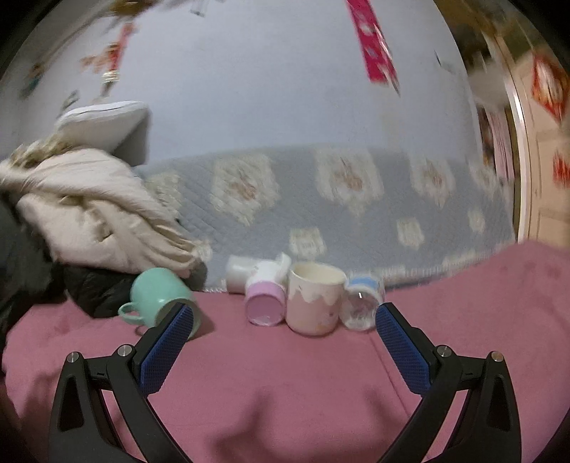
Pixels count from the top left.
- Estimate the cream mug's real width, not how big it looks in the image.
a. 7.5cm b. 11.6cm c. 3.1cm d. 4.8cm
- a. 7.5cm
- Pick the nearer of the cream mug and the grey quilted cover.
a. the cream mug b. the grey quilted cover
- a. the cream mug
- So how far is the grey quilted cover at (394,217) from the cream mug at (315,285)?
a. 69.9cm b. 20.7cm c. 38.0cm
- c. 38.0cm
